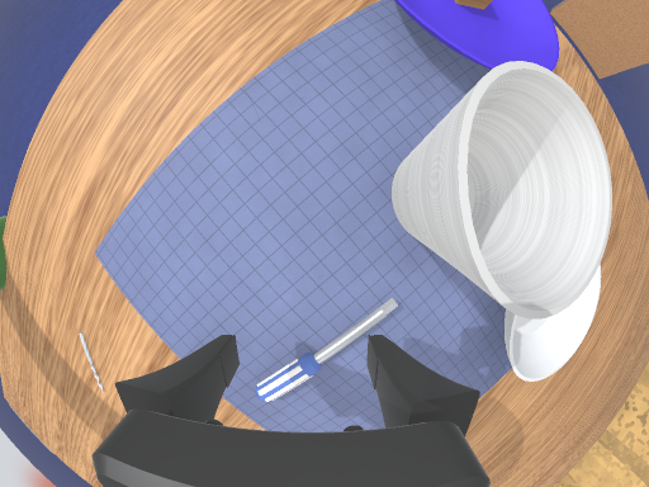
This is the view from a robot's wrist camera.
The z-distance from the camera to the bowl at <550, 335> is 17 cm.
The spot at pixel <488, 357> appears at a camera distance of 19 cm.
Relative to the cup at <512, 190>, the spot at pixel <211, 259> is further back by 3 cm.
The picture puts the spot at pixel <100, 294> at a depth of 16 cm.
